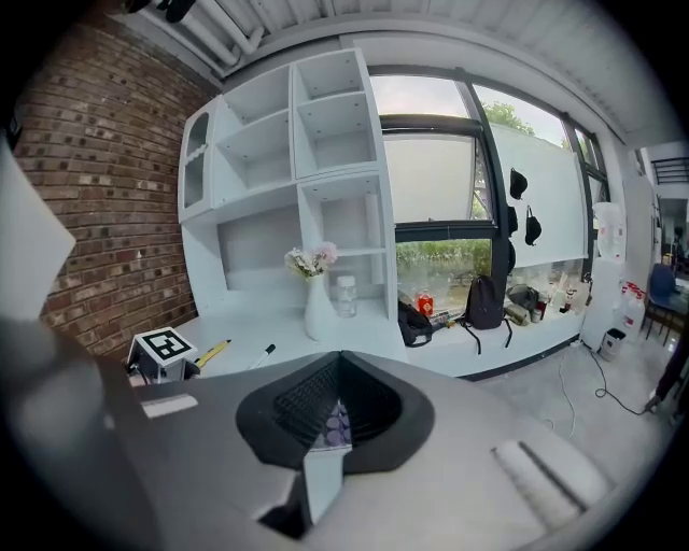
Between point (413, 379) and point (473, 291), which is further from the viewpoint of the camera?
point (473, 291)

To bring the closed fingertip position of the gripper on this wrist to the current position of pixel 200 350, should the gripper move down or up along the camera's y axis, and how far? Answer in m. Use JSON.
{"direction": "down", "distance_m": 0.212}

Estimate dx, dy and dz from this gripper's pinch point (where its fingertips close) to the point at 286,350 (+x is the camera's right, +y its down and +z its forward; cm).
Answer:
(-15.6, 17.5, 32.8)

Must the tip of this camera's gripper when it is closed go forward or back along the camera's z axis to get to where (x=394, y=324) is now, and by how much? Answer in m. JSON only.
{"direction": "forward", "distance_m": 0.406}

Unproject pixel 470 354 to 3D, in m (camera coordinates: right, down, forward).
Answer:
(0.841, 0.540, 0.833)

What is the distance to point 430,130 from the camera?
2.952 feet

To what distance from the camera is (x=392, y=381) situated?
0.227ft

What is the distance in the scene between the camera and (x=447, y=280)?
1.25m

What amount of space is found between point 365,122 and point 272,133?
0.41m

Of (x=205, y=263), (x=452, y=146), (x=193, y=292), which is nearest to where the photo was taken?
(x=193, y=292)

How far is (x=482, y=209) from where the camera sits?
101.5 cm

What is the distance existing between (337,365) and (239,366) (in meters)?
0.42

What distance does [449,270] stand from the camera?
1226 millimetres

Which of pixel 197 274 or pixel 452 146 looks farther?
pixel 452 146

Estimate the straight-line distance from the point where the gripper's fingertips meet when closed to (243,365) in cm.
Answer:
41.6

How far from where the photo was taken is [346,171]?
45.6 cm

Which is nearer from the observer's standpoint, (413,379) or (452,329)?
(413,379)

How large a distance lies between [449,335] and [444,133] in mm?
1489

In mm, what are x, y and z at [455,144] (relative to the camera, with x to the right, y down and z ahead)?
(925, -1047, 958)

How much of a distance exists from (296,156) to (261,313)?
687 millimetres

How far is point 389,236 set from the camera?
47.5 cm

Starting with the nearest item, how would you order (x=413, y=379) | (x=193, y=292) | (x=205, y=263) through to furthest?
(x=413, y=379) → (x=193, y=292) → (x=205, y=263)

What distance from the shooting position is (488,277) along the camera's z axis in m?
0.97

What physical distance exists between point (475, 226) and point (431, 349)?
89.6cm

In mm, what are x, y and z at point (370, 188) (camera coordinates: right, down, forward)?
(107, -321, 577)

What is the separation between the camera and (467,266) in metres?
1.18

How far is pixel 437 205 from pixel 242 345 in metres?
1.52
